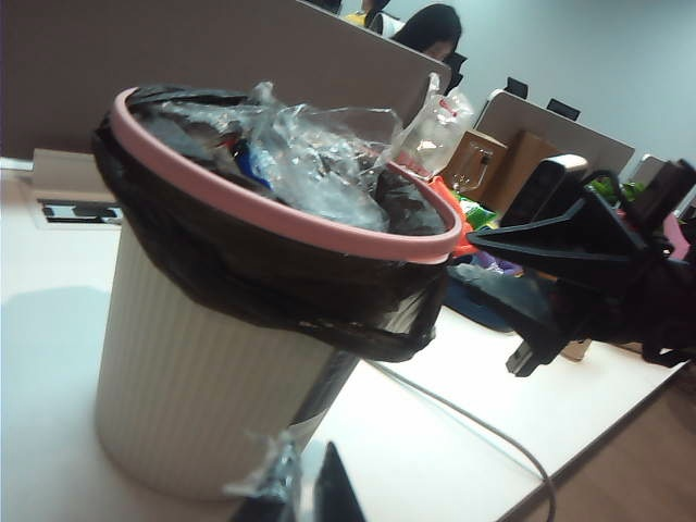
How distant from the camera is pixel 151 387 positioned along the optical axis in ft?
1.115

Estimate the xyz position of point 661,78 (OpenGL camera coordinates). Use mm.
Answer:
(2670, 1611, -4341)

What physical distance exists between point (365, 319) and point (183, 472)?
7.71 inches

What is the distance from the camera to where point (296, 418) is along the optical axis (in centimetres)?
36.5

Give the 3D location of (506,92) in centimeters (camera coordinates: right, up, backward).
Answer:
(39.2, 44.7, -130.6)

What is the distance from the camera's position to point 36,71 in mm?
633

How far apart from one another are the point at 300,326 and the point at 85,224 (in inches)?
19.97

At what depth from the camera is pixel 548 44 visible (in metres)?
4.962

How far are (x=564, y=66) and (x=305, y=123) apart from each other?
5.261 m

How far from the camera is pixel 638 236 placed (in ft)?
0.905

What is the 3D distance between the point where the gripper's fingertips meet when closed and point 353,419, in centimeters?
47.1

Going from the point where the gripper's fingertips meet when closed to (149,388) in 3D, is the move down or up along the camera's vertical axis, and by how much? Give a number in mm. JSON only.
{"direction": "down", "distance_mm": 49}

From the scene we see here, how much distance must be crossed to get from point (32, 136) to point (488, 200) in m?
1.164

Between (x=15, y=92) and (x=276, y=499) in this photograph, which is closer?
(x=276, y=499)

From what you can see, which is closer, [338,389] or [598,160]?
[338,389]

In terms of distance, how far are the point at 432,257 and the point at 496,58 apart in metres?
5.652

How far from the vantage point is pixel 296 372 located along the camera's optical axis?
326 millimetres

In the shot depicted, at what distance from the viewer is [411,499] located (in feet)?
1.584

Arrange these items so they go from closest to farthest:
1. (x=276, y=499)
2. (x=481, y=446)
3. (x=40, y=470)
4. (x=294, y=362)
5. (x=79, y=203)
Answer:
1. (x=276, y=499)
2. (x=294, y=362)
3. (x=40, y=470)
4. (x=481, y=446)
5. (x=79, y=203)

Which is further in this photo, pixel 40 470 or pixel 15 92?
pixel 15 92

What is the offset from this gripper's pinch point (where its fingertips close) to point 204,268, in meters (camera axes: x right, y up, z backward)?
(-0.073, 0.035, -0.171)

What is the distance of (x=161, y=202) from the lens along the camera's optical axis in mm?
260

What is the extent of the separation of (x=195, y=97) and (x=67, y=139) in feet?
1.522

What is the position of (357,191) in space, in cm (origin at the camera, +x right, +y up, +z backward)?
(0.0, 5.2, -36.5)

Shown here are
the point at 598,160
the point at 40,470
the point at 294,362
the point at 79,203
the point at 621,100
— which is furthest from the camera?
the point at 621,100

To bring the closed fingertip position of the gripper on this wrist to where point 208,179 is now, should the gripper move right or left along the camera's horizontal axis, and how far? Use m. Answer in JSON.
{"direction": "left", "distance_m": 0.065}

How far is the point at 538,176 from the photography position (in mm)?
365
